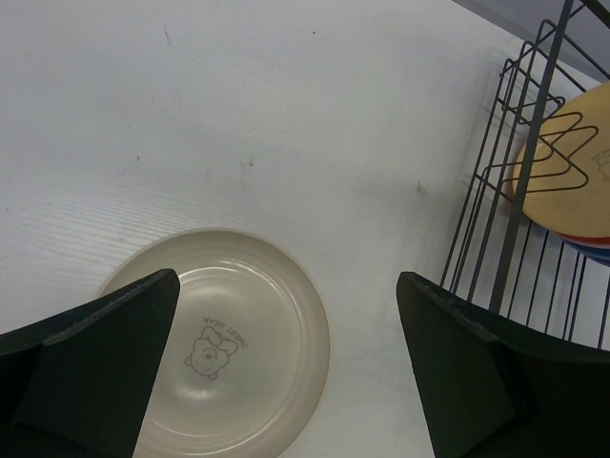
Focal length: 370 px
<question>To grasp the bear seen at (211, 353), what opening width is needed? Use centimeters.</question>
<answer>~3.2 cm</answer>
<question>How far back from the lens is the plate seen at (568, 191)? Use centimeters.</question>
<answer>~40.3 cm</answer>
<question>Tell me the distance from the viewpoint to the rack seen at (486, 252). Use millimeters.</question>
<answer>~434 mm</answer>
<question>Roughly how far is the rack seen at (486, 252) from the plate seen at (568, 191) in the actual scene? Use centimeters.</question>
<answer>~10.6 cm</answer>
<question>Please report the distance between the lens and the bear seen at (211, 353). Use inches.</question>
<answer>~12.1 in</answer>
